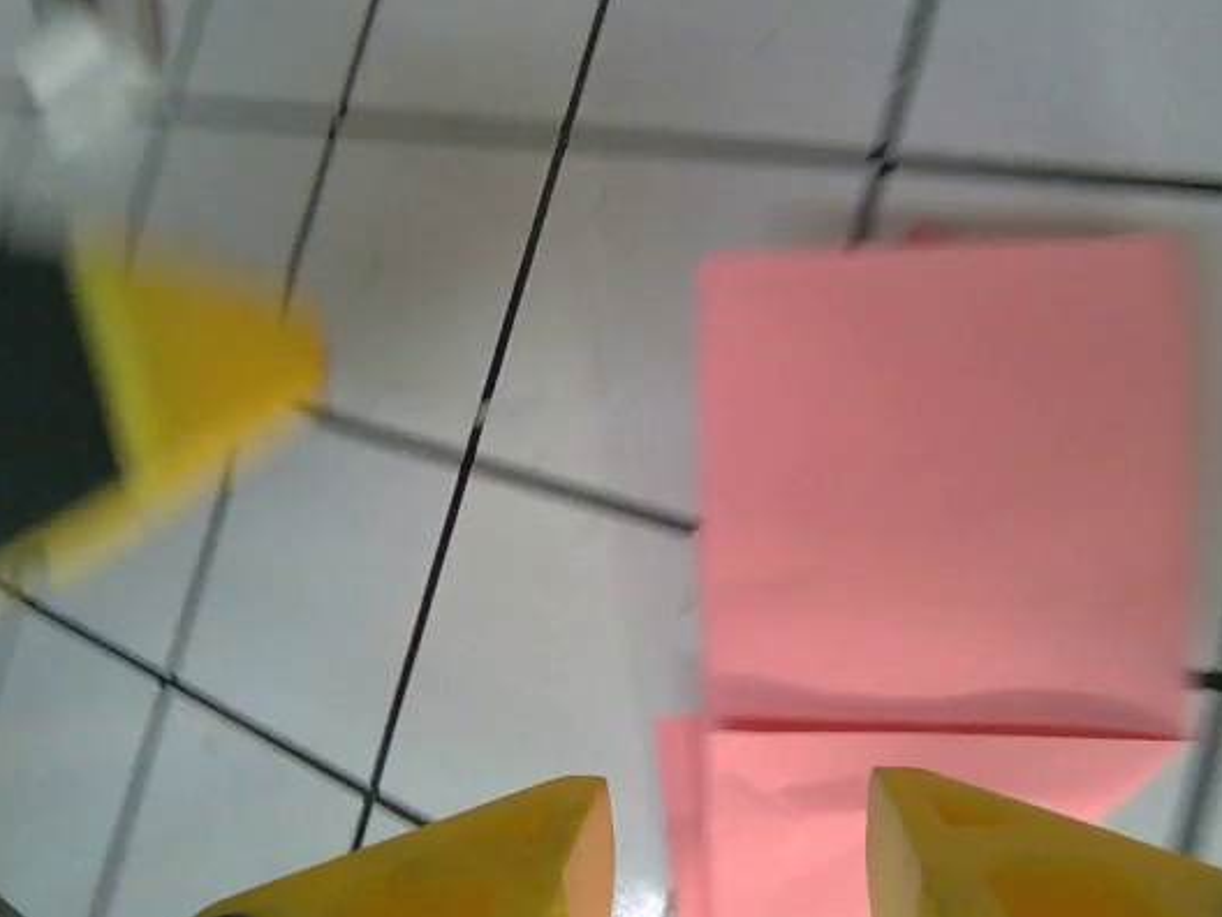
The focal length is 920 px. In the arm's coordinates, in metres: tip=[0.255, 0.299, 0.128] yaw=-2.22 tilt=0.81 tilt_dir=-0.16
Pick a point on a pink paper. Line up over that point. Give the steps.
Pink paper: at (945, 431)
Where the gripper would land: (978, 752)
Error right in the picture ≈ -0.001 m
Error up in the picture ≈ 0.069 m
Picture right, in the arm's axes = (cos(yaw), sin(yaw)) = (cos(-2.22), sin(-2.22)) = (-0.605, -0.797)
Picture up, in the arm's axes = (-sin(yaw), cos(yaw)) = (0.797, -0.605)
Move = error right * picture right + error up * picture up = -0.001 * (-0.605, -0.797) + 0.069 * (0.797, -0.605) = (0.056, -0.041) m
Target = tip + move = (0.255, 0.299) + (0.056, -0.041) = (0.311, 0.258) m
Distance to move = sqrt(0.056^2 + (-0.041)^2) = 0.069 m
Already lined up (within 0.02 m)? 0.069 >= 0.02, so no
